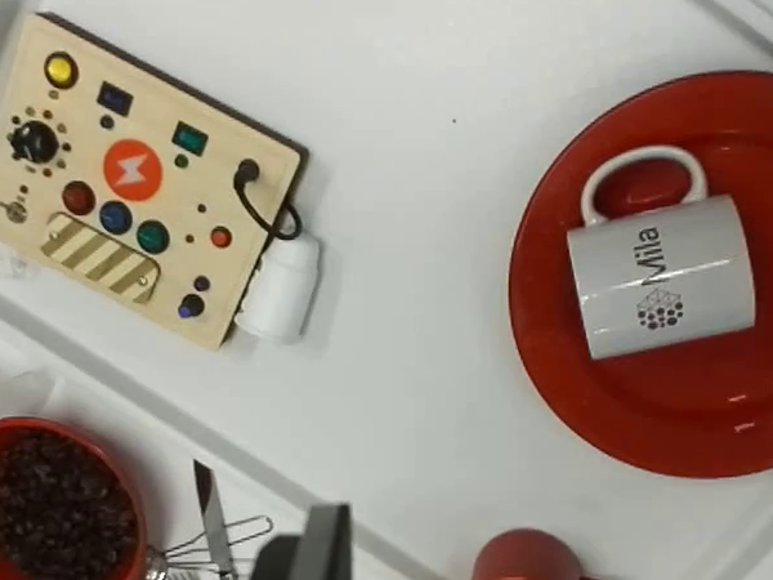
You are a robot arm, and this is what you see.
> What's the actual width across the cup @ 662,262 (inches)? A rough figure will do. Write numbers in words.
four inches
> distance from camera to the cup @ 662,262 (inches)? A rough figure will do. Write numbers in words.
twenty-one inches
